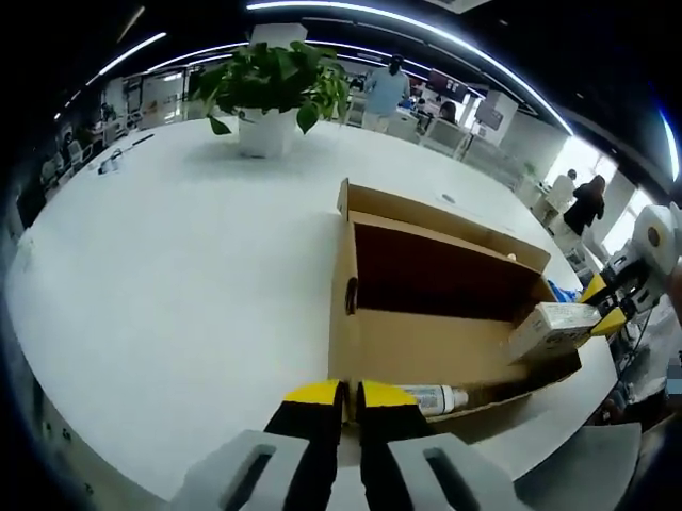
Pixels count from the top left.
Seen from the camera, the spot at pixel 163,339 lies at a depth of 0.16 m.
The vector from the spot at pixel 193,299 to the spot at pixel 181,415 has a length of 0.12 m.
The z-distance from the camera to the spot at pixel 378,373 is 0.18 m.
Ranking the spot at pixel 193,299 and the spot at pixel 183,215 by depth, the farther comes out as the spot at pixel 183,215.
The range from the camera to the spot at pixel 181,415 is 0.12 m.
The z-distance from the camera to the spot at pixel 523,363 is 0.23 m.
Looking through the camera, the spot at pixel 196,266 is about 0.22 m away.
